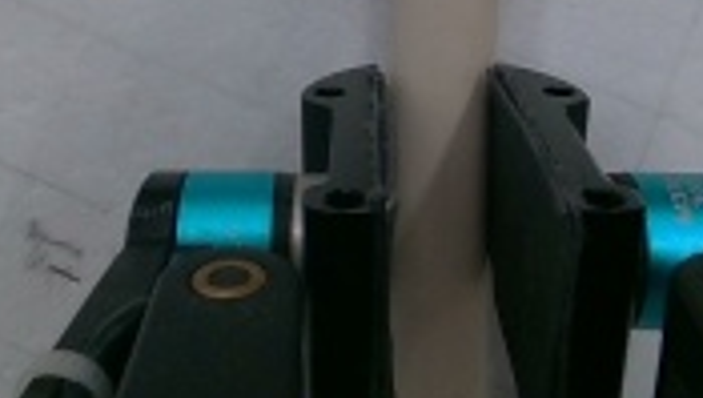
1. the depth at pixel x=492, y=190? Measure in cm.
9.0 cm
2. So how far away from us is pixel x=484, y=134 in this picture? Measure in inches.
3.6 in
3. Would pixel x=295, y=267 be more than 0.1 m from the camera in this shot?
No
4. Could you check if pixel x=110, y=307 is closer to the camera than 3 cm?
No
